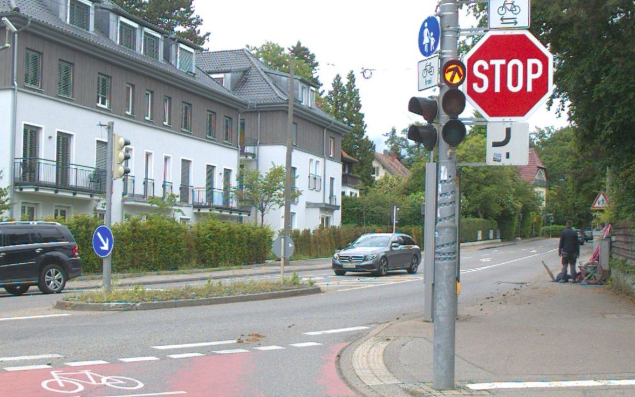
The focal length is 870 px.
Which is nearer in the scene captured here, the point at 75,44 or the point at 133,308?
the point at 133,308

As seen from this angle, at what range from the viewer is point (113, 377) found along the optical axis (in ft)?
29.8

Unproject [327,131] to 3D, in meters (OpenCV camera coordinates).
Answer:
(0.74, -4.85, 66.94)

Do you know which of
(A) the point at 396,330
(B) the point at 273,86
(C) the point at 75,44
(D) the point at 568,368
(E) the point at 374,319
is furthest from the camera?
(B) the point at 273,86

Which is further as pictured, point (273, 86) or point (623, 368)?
point (273, 86)

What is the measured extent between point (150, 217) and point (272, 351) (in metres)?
27.4

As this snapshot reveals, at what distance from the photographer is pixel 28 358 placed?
10.3 meters

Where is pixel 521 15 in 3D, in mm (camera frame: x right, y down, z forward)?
(2078, -1771, 8982)

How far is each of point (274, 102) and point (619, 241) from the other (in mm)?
36698

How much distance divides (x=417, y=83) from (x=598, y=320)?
294 inches

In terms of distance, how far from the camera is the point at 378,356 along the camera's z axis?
11246 mm

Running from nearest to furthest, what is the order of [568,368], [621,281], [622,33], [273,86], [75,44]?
[568,368], [622,33], [621,281], [75,44], [273,86]

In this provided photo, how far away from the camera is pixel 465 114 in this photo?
355 inches

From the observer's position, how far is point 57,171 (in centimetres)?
3757

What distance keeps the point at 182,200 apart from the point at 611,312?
33.8m

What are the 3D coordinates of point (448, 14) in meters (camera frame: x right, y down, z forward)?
(1.34, -1.80, 9.07)

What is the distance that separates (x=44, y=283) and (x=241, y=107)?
3238cm

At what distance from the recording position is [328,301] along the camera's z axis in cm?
1948

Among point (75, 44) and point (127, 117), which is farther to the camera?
point (127, 117)

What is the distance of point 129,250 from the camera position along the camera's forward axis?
32.1 m

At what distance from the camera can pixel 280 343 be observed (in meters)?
12.4

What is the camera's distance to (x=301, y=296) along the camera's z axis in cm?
2086

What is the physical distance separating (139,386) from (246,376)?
125 cm
